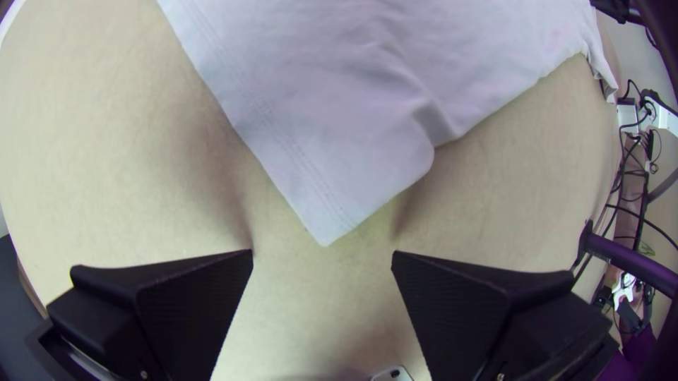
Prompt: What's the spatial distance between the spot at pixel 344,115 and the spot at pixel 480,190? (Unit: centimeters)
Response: 9.7 centimeters

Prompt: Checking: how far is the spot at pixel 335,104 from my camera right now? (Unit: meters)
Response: 0.109 meters

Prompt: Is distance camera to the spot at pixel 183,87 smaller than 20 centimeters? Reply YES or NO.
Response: YES

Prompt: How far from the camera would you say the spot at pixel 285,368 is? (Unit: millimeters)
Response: 136 millimeters

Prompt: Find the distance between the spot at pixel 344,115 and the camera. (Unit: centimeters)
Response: 11.0 centimeters

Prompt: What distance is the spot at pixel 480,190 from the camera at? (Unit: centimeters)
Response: 13.0 centimeters

